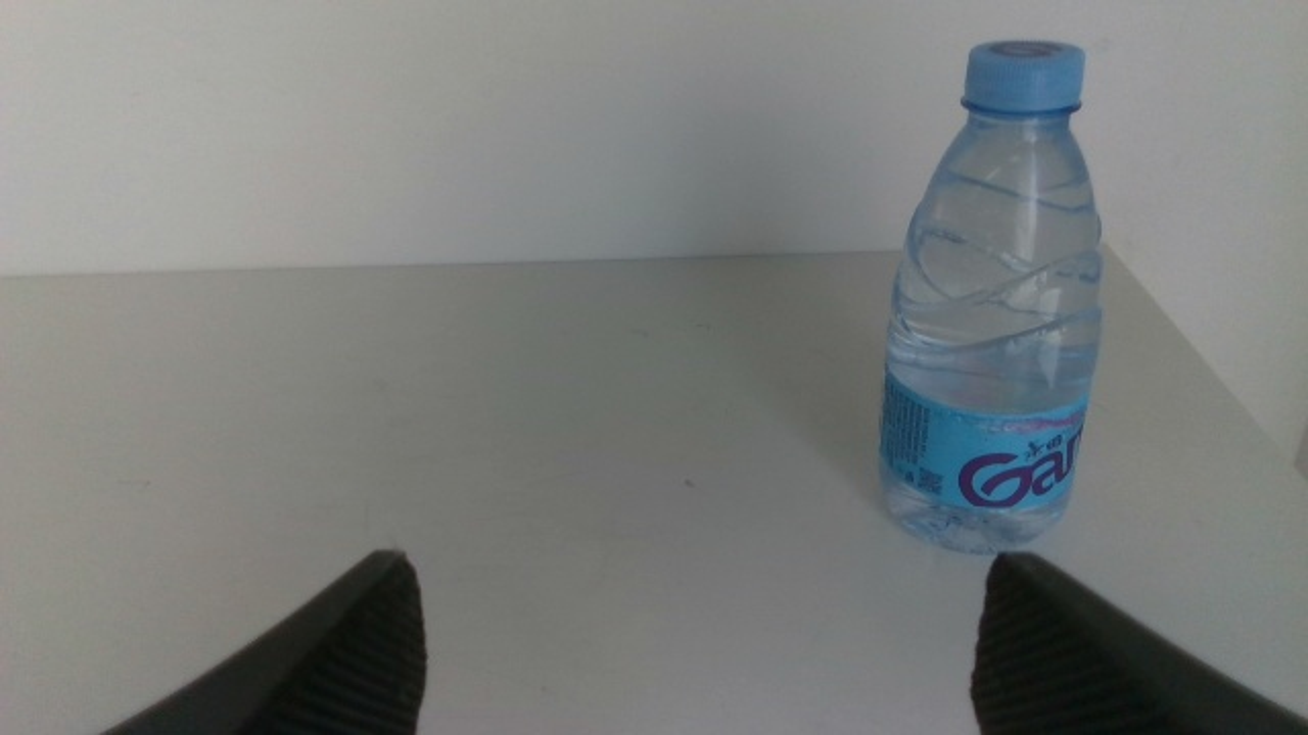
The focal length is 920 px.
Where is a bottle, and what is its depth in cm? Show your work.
Position in the image: (992, 339)
Edges: (896, 283), (1098, 308)
Apparent size = √((1098 − 896)² + (308 − 283)²) = 204 px
Real size ≈ 6.3 cm
Distance from the camera = focal length × real size / apparent size = 920 × 6.3 / 204 = 28.4 cm
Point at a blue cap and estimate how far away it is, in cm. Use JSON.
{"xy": [1024, 72], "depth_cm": 25.6}
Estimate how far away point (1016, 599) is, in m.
0.105
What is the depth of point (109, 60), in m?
0.515
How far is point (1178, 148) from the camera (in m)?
0.498
